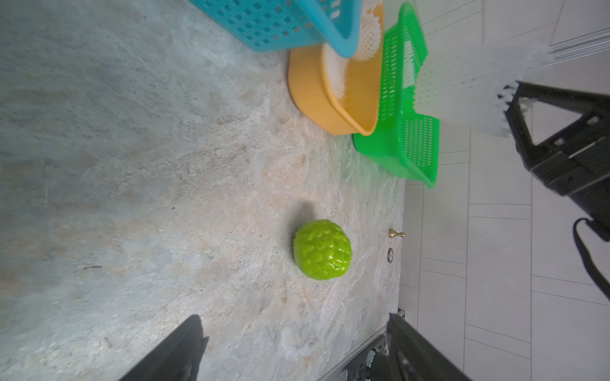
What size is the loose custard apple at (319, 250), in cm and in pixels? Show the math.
Real span ≈ 7.1 cm
Opposite edges: (293, 255), (351, 245)
Span in pixels = √((351 − 293)² + (255 − 245)²) = 59 px
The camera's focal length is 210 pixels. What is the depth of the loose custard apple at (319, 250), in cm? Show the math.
Depth = focal length × real span ÷ span in pixels = 210 × 7.1 ÷ 59 = 25.3 cm
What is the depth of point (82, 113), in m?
0.134
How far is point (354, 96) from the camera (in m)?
0.355
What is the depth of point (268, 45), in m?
0.212
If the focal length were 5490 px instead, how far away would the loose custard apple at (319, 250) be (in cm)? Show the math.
Depth = focal length × real span ÷ span in pixels = 5490 × 7.1 ÷ 59 = 660.7 cm
